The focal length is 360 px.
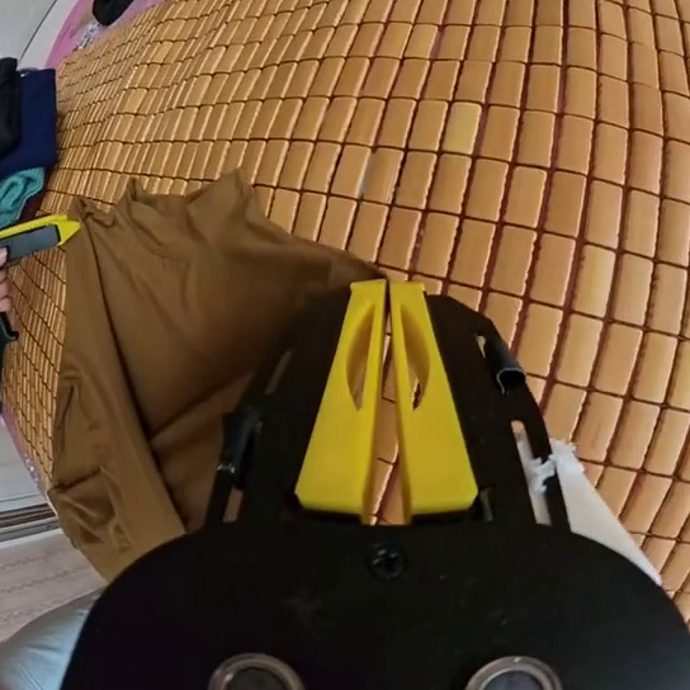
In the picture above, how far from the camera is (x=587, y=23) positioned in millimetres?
130

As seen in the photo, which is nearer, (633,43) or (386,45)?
(633,43)

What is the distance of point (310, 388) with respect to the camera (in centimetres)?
8.2

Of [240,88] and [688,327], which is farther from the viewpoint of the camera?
[240,88]

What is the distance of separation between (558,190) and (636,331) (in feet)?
0.280

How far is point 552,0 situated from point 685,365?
25.1 centimetres

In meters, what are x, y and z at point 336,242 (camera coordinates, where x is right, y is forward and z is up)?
(-0.006, 0.213, 0.062)

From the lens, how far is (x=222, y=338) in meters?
0.251

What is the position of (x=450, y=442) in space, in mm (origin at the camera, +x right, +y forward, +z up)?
(21, 69, -20)

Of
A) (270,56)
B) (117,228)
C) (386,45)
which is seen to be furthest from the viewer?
(117,228)

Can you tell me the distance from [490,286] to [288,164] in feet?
0.526

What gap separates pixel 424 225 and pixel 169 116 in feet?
0.990

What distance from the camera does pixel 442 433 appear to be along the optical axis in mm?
71

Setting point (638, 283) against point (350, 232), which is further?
point (350, 232)

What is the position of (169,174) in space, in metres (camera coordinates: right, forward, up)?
(-0.170, 0.288, 0.151)

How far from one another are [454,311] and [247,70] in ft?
0.995

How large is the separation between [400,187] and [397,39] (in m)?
0.120

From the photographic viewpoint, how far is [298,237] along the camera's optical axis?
0.225m

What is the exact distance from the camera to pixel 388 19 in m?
0.191

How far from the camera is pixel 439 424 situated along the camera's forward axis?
2.86 inches

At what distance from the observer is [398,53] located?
189 mm

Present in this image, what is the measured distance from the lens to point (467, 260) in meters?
0.178

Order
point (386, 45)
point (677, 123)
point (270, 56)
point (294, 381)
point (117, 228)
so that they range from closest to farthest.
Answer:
point (294, 381), point (677, 123), point (386, 45), point (270, 56), point (117, 228)
